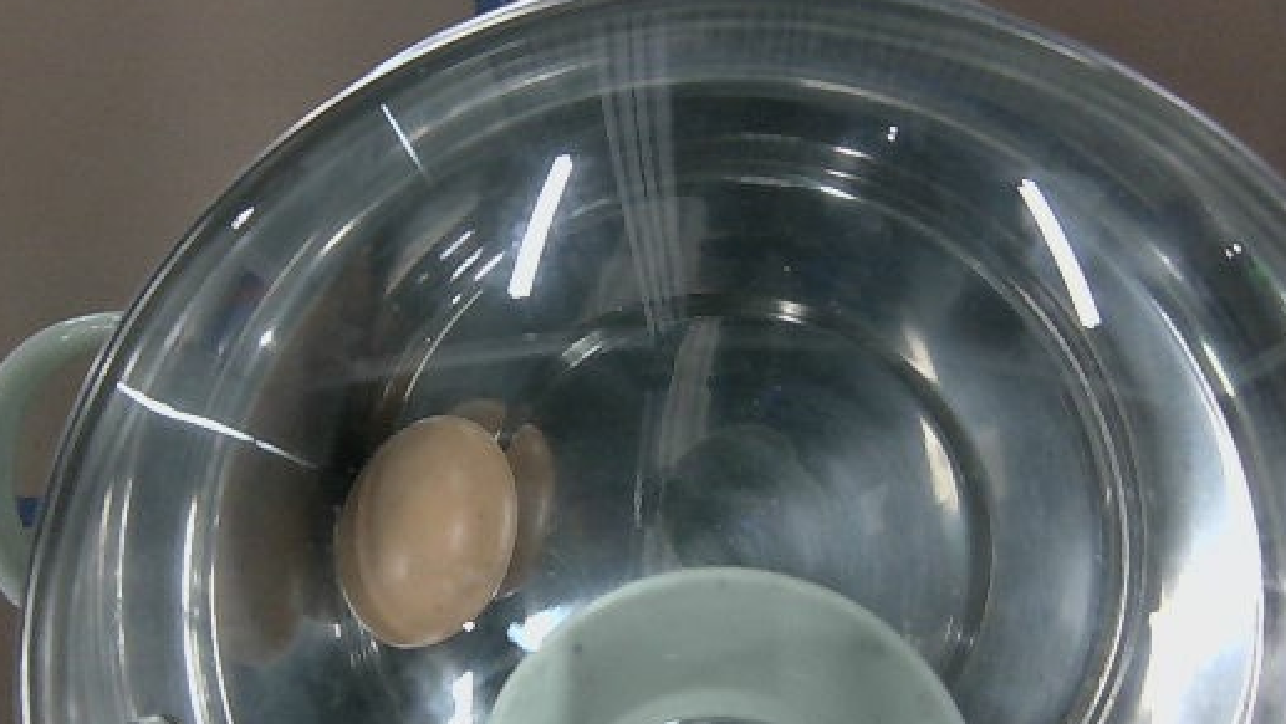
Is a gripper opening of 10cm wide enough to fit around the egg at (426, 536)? yes
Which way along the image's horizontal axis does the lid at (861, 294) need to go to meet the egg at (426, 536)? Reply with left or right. left
